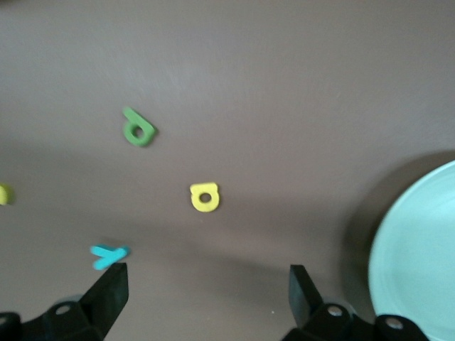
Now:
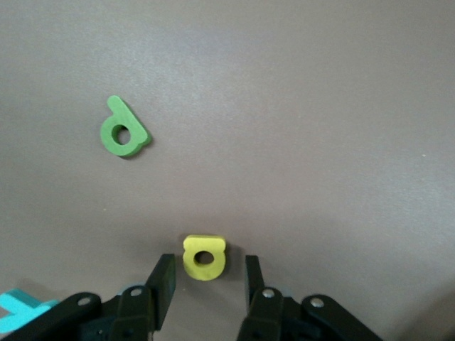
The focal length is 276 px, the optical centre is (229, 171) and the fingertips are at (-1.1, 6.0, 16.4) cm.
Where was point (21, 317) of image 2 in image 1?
[108, 258]
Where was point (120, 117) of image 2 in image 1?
[133, 120]
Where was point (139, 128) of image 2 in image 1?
[147, 124]
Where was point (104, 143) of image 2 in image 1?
[126, 138]
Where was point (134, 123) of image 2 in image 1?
[143, 122]
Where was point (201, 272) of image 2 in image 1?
[205, 206]
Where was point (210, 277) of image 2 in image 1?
[210, 209]
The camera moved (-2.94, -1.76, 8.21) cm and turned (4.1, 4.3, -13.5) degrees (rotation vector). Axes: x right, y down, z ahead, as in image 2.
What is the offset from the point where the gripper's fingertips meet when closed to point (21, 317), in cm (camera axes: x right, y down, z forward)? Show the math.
Match in image 1: (108, 258)
Lens distortion: small
Without the rotation = (108, 258) rotated by (-4.1, -4.3, 13.5) degrees = (59, 249)
Shift in y = 249 − 317 = -68 px
Pixels from centre = 249 − 171 = 78 px
Depth = (focal length × move down − pixels from centre × move ahead) / shift = (276 × (-1.76) − 78 × 8.21) / (-68) = (-485.76 − 640.38) / (-68) = -1126.14 / (-68) = 16.6 cm
Right of the camera = (x − centre x) × depth / focal length = (21 − 229) × 16.6 / 276 = -12.5 cm
Down from the camera = (y − centre y) × depth / focal length = (317 − 171) × 16.6 / 276 = 8.8 cm
From the fingertips = (right, down, depth) − fingertips = (-12.5, 8.8, 16.6) − (-1.1, 6.0, 16.4) = (-11.4, 2.8, 0.2) cm
Between the fingers? no
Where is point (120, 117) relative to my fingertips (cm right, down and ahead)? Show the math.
Match in image 1: (133, 120)
Lens distortion: small
Without the rotation = (133, 120) rotated by (-4.1, -4.3, 13.5) degrees = (123, 115)
Shift in x = 123 − 120 = 3 px, too small to triangulate
Depth ≈ 15.5 cm
Right of the camera = (x − centre x) × depth / focal length = (120 − 229) × 15.5 / 276 = -6.1 cm
Down from the camera = (y − centre y) × depth / focal length = (117 − 171) × 15.5 / 276 = -3.0 cm
From the fingertips = (right, down, depth) − fingertips = (-6.1, -3.0, 15.5) − (-1.1, 6.0, 16.4) = (-5.0, -9.0, -0.9) cm
Between the fingers? no
